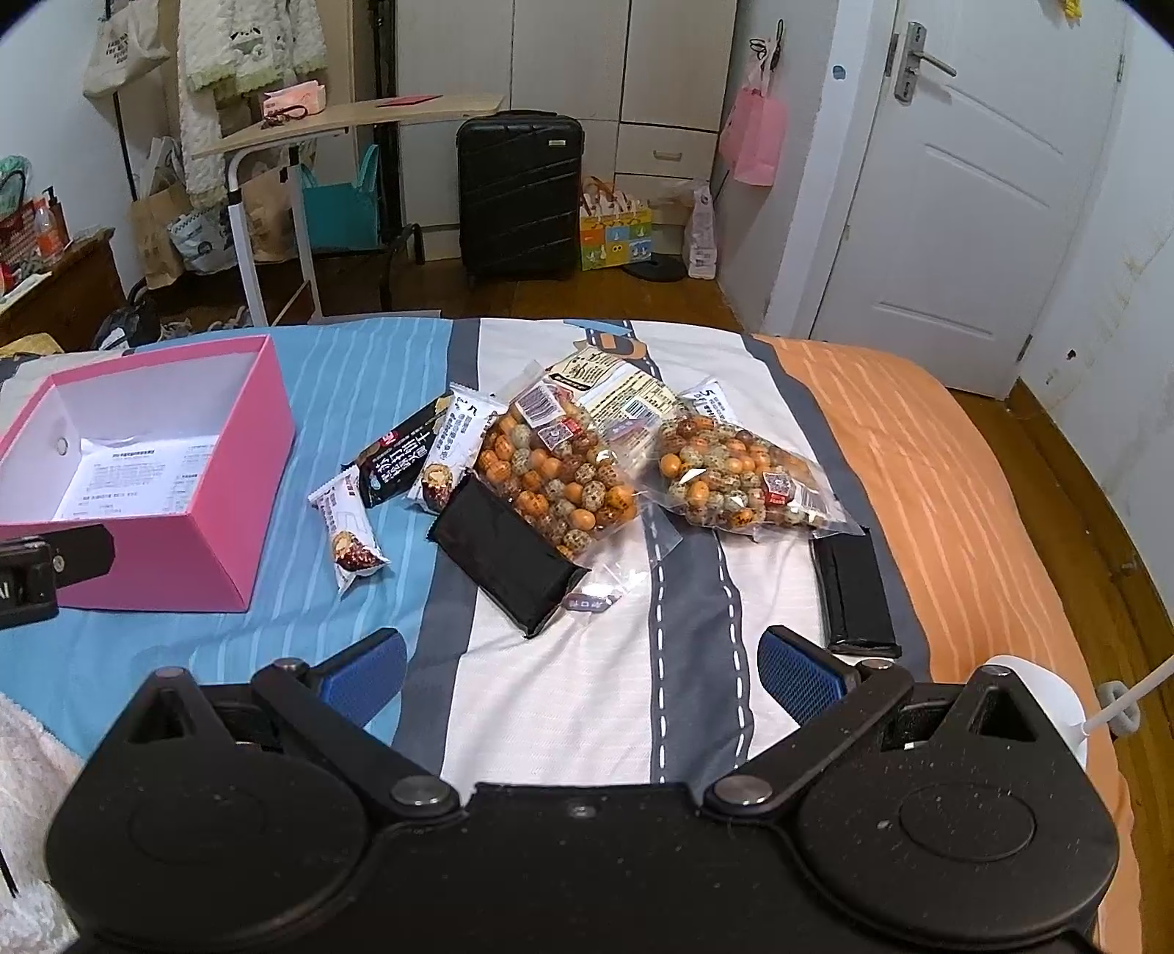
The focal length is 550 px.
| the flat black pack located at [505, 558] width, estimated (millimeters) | 56 |
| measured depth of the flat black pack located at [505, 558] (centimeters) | 35.6 |
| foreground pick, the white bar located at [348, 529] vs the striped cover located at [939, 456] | white bar |
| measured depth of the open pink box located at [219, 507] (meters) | 0.303 |
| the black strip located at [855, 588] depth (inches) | 14.0 |
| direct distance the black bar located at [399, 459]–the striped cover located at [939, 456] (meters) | 0.517 |
